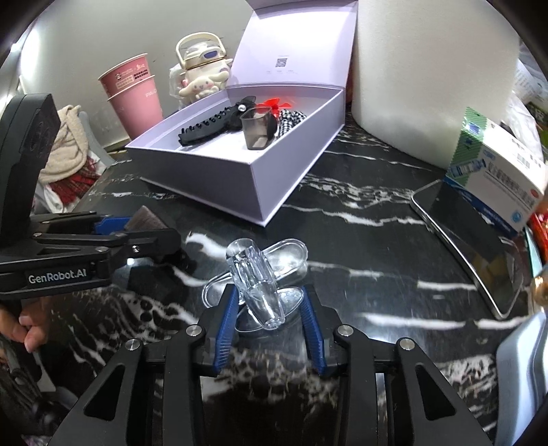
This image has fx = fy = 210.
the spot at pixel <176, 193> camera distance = 221 mm.
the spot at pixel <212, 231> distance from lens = 175 mm.
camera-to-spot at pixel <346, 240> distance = 151 mm.
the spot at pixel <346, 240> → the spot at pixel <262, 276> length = 70 mm.
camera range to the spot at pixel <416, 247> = 136 mm.
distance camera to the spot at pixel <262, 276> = 122 mm.
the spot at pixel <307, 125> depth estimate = 171 mm.
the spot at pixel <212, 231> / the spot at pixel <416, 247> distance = 169 mm.
